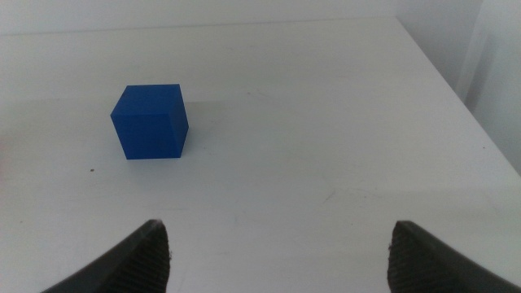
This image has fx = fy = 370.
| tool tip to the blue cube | 234 mm. |
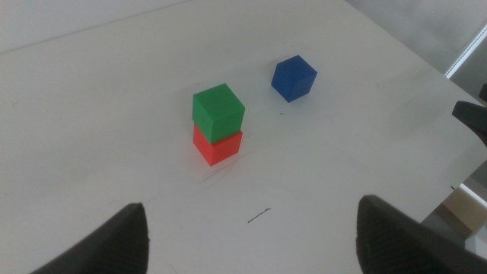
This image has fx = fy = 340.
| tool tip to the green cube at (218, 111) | 327 mm. |
